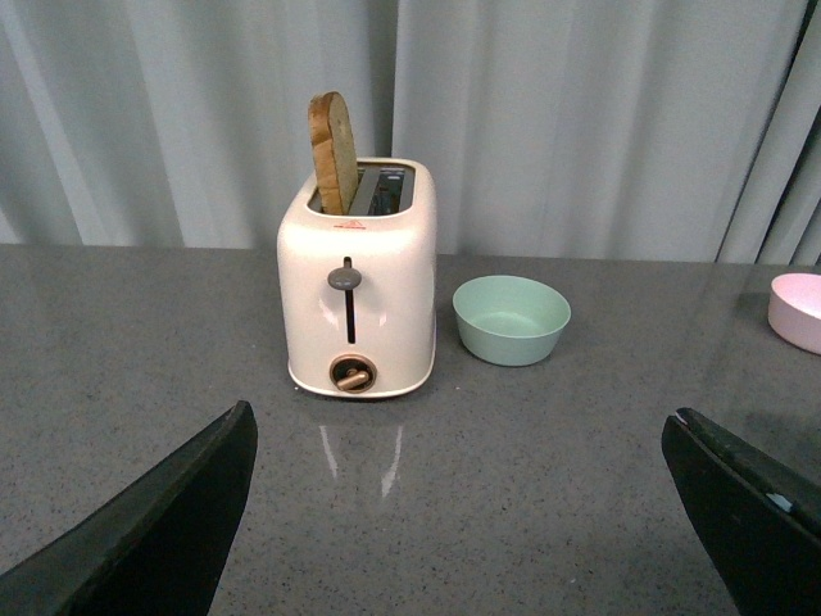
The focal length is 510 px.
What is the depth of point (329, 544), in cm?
34.0
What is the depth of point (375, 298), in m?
0.392
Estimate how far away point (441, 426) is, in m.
0.437
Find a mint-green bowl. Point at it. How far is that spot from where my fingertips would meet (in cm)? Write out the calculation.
Where the fingertips would meet: pixel (455, 423), depth ≈ 10.2 cm
Mint-green bowl: pixel (511, 317), depth ≈ 58.0 cm
Forward = object depth - fingertip depth = 58.0 - 10.2 = 47.8 cm
Right of the fingertips ≈ 10.5 cm
Down from the fingertips ≈ -1.9 cm
Straight-line distance = √(forward² + right² + down²) = √(47.8² + 10.5² + (-1.9)²) = 49.0 cm
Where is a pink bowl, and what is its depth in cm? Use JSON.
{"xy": [797, 291], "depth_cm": 61.5}
